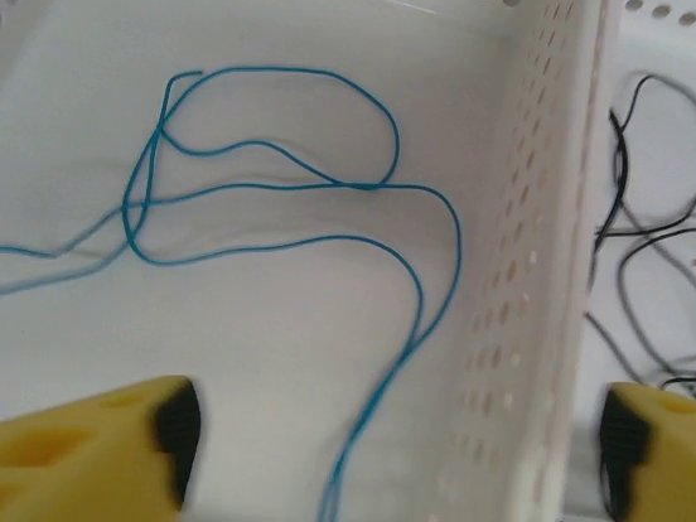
Based on this wrist cam shot, is the white basket at pixel (474, 23) left of where the TCP is now?
A: No
B: Yes
=> A
To get the white basket at pixel (474, 23) straight ahead of the gripper, up or down in its camera view?
A: down
B: up
=> B
